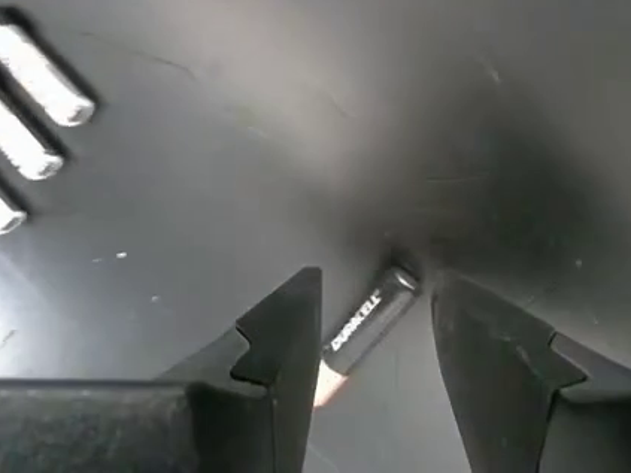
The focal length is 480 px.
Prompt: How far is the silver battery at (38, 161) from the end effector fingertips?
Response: roughly 4.5 inches

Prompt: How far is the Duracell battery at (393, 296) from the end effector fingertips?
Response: roughly 0.9 inches

